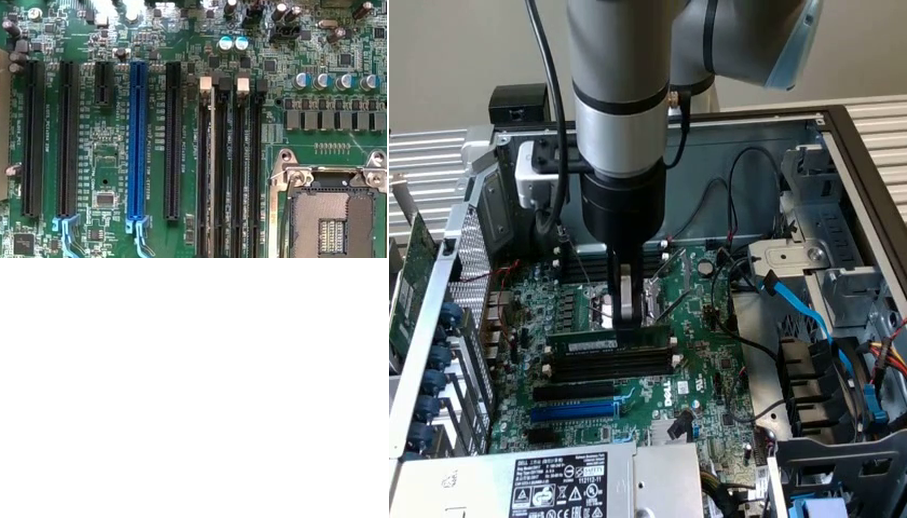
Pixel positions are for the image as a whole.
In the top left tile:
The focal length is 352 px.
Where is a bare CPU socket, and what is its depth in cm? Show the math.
Location: (335, 230)
Edge pixels: (290, 237), (372, 238)
Apparent span = sqrt((372 - 290)**2 + (238 - 237)**2) = 82 px
Physical span ~ 4.9 cm
Distance = focal length * physical span / apparent span = 352 * 4.9 / 82 = 21.0 cm
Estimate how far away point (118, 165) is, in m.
0.210
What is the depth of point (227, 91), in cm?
19.5
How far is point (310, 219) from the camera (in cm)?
20.9
